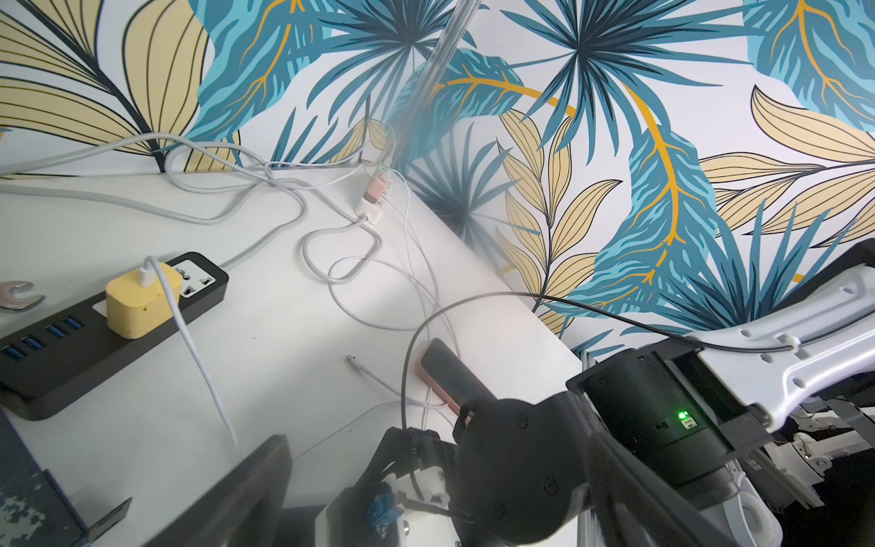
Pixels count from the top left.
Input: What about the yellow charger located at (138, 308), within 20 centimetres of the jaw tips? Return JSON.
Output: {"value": false}
